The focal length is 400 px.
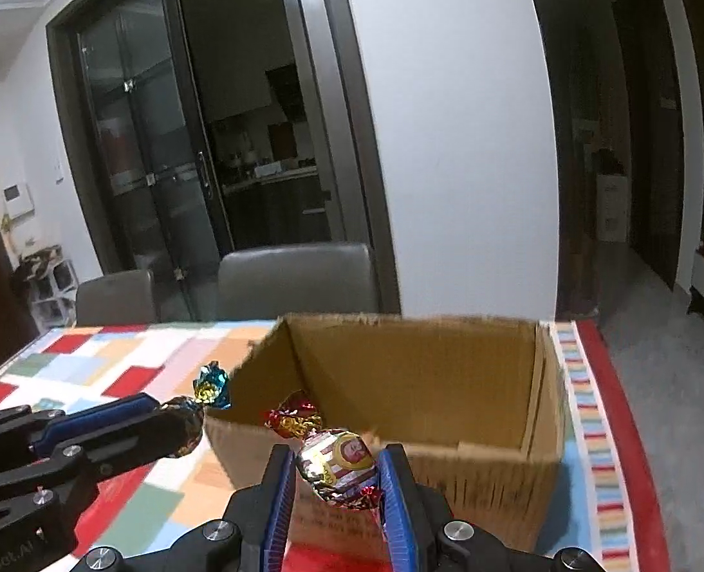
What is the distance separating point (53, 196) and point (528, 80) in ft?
7.666

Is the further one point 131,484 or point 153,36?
point 153,36

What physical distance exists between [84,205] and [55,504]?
2.177m

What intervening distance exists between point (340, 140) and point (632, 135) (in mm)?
2605

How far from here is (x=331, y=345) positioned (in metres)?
0.359

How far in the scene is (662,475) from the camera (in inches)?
35.38

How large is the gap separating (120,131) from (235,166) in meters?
2.181

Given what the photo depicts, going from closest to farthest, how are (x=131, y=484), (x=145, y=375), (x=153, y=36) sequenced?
(x=131, y=484) → (x=145, y=375) → (x=153, y=36)

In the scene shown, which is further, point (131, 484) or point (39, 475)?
point (131, 484)

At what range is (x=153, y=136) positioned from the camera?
1591mm

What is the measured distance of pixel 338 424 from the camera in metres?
0.401

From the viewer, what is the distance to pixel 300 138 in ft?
12.039

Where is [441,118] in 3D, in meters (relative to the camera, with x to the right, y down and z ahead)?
(0.286, -0.548, 1.184)

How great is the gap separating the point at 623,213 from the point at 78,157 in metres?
3.842

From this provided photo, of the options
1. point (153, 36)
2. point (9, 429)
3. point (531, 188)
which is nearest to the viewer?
point (9, 429)

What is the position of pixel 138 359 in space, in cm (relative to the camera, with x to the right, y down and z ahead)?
(-41.8, 13.1, 68.5)

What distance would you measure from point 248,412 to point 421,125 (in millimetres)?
1151

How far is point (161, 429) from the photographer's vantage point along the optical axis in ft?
0.422

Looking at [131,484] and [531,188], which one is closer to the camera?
[131,484]

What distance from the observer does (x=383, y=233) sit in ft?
4.625

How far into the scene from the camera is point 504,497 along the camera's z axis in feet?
0.595

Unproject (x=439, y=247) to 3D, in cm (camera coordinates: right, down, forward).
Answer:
(30.7, -14.0, 137.0)

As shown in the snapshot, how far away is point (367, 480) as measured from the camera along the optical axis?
0.109 meters
